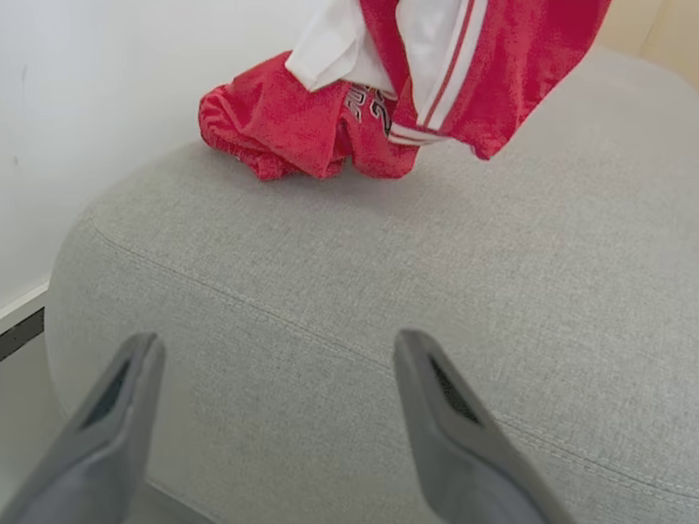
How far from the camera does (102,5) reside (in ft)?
2.20

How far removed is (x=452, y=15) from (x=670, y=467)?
0.963ft

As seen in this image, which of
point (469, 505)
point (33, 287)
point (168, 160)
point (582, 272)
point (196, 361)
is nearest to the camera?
point (469, 505)

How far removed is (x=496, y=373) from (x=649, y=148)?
428mm

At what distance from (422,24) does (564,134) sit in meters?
0.35

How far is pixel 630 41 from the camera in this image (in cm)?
151.9

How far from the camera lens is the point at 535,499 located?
0.233 ft

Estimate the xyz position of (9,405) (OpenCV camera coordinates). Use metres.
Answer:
(-0.420, 0.177, 0.647)

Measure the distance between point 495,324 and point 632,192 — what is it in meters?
0.26

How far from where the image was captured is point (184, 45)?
84.2 cm

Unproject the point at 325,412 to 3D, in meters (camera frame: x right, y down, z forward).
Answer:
(-0.016, 0.100, 0.377)

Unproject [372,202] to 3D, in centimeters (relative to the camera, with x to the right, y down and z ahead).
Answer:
(1.7, -4.8, 47.5)

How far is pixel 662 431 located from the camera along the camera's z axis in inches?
14.29

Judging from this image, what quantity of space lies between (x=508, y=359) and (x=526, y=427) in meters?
0.04

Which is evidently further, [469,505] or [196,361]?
[196,361]

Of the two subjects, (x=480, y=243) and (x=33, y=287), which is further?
(x=33, y=287)

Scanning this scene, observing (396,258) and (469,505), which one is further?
(396,258)

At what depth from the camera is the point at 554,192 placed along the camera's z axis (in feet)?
1.76

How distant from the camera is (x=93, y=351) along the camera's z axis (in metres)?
0.44

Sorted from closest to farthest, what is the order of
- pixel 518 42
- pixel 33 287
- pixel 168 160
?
pixel 518 42 < pixel 168 160 < pixel 33 287

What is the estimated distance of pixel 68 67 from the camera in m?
0.65

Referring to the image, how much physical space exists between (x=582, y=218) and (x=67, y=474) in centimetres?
50.1

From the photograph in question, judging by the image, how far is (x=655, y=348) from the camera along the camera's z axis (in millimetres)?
406
